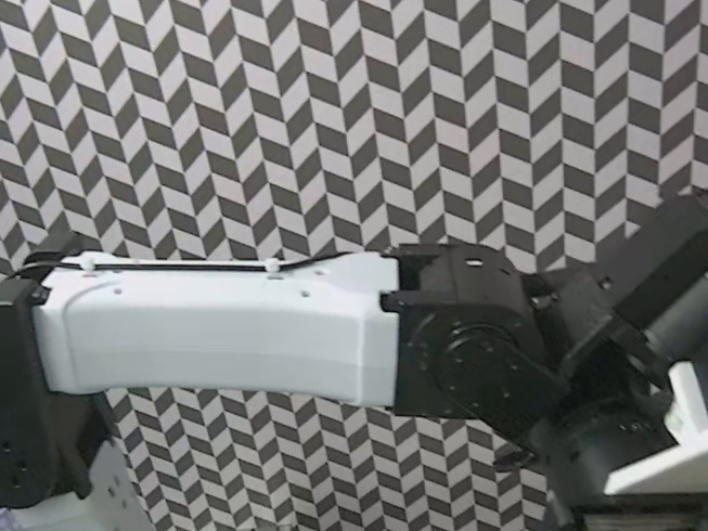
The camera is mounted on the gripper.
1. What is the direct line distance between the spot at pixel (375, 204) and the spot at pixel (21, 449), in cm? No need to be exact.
40 cm
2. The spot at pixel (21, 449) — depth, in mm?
335 mm
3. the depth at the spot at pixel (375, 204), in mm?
666 mm
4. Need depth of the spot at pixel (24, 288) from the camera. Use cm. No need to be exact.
33 cm
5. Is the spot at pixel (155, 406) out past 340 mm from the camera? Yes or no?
yes
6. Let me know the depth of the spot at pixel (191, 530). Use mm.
792 mm
